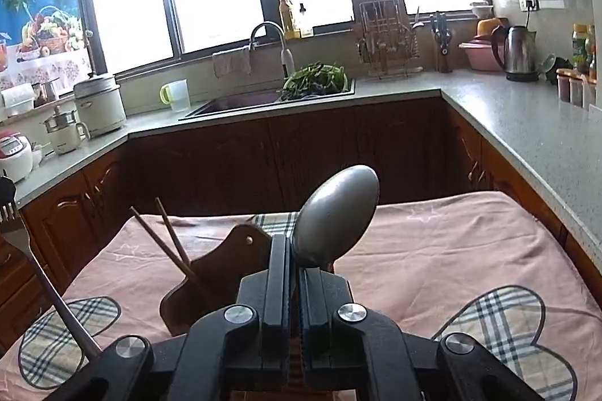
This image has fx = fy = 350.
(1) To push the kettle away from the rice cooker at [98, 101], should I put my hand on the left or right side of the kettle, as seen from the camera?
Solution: Left
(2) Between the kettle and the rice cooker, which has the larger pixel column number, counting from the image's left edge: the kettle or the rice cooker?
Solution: The kettle
